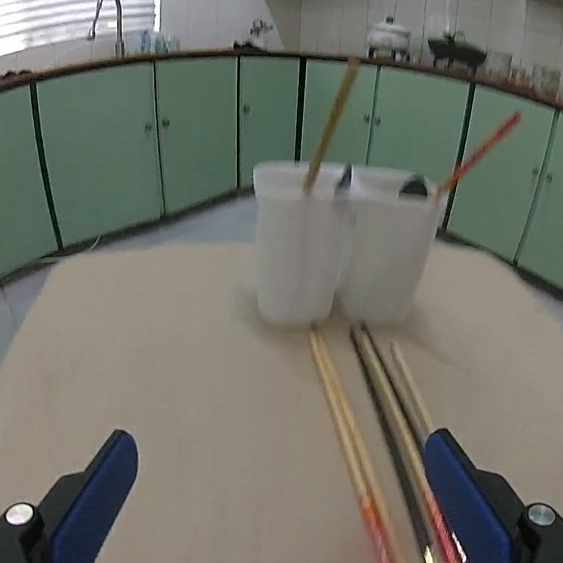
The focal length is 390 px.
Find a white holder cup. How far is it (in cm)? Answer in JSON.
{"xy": [302, 229], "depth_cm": 27.5}
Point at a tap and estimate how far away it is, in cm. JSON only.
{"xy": [121, 39], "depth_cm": 138.3}
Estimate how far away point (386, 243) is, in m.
0.292
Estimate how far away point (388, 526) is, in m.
0.194
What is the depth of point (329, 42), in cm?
208.8
